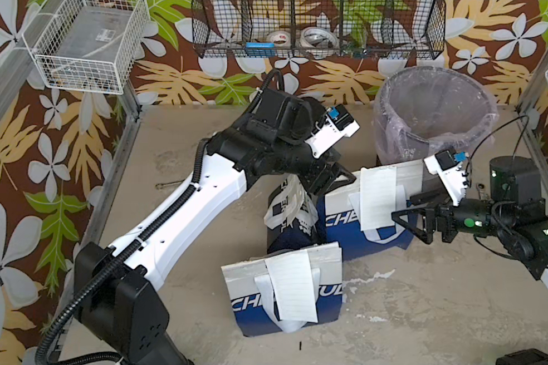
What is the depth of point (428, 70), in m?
0.94
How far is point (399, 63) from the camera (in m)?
1.15
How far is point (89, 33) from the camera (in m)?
0.88
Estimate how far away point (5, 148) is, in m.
0.74
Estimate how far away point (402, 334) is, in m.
0.84
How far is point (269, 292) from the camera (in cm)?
69.2
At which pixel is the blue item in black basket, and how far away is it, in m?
(254, 48), 0.918 m
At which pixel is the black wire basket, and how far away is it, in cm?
(246, 11), 98.5 cm
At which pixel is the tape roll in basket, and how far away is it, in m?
(317, 40), 0.989 m
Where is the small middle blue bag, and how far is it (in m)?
(292, 235), 0.843 m
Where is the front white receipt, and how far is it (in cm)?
(290, 275), 67.8 cm
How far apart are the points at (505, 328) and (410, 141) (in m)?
0.43
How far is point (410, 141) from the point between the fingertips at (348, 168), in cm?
14.6
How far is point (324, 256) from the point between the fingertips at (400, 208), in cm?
17.0
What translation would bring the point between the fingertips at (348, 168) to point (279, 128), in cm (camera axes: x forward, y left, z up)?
-13.8, 11.9, 6.7
